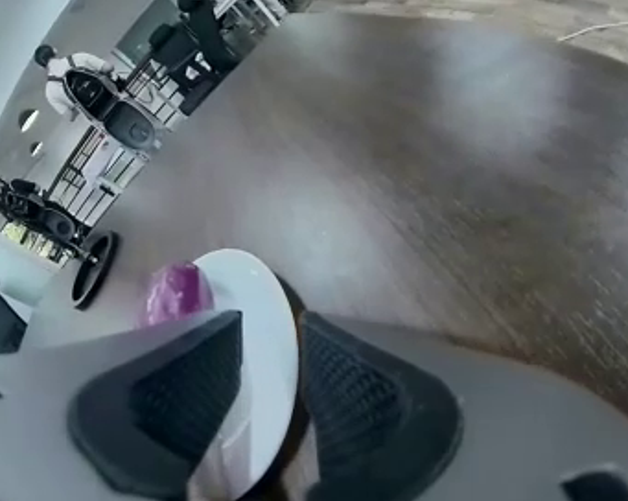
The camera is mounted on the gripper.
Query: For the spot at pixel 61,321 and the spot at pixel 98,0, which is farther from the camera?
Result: The spot at pixel 98,0.
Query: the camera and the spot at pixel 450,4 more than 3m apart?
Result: No.
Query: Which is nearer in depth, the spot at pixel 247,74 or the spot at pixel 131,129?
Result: The spot at pixel 247,74.
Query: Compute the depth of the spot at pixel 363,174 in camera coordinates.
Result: 0.16m.
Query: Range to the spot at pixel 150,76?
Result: 2.45m.
